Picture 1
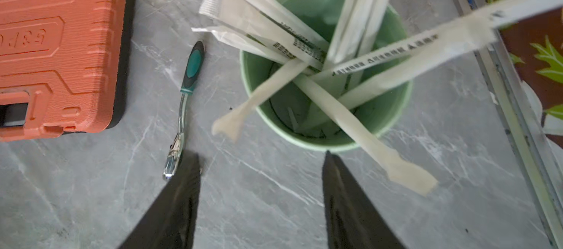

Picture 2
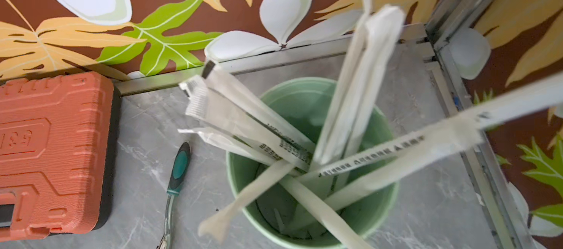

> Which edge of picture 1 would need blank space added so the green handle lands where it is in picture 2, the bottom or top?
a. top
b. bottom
a
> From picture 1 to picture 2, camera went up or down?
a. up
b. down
a
